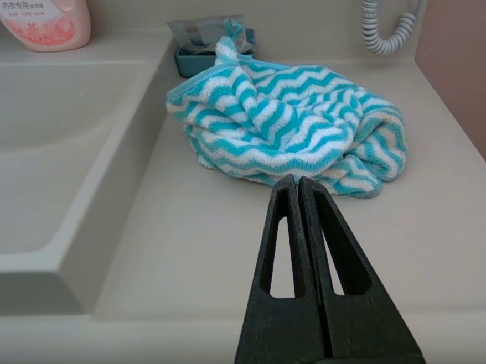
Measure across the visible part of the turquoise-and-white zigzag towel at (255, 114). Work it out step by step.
Physical size ≈ 23.4 cm
Endpoints: (174, 89), (405, 161)
Size in the image = sqrt((405 - 174)^2 + (161 - 89)^2) = 242 px
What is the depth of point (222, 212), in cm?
35.1
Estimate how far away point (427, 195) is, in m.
0.351
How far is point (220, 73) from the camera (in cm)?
30.5
